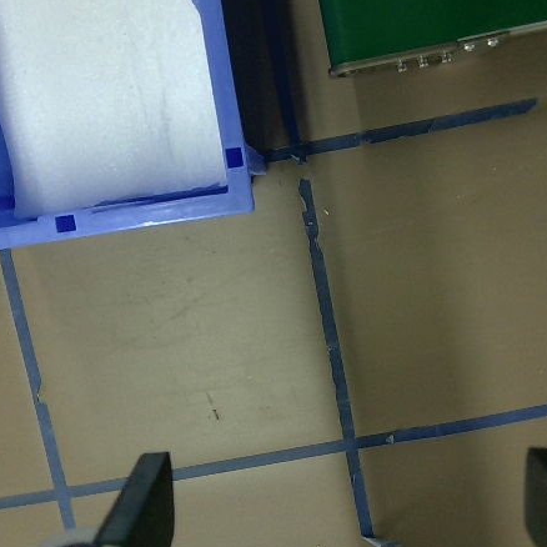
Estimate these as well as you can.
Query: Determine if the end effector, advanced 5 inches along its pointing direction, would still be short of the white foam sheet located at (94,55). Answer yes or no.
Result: Yes
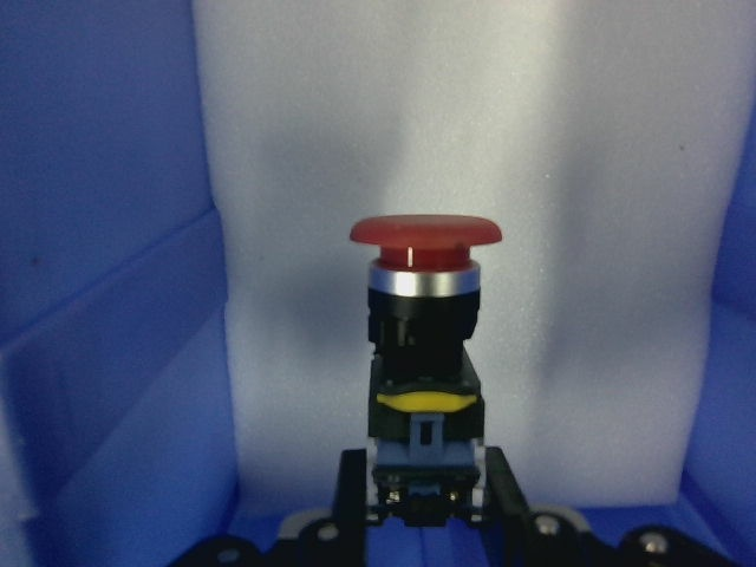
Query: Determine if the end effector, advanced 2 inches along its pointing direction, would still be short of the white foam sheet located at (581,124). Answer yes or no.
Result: No
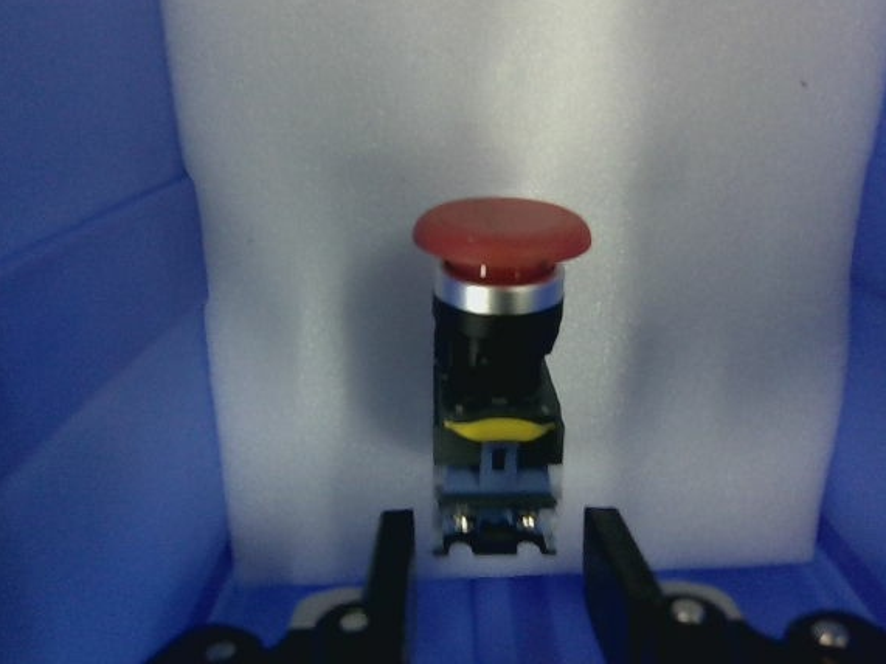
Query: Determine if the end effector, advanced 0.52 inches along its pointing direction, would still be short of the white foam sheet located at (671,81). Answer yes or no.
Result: Yes
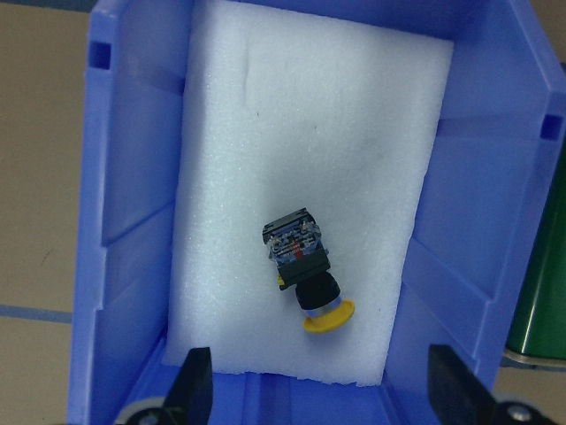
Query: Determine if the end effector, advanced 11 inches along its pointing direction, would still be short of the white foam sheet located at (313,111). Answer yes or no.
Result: No
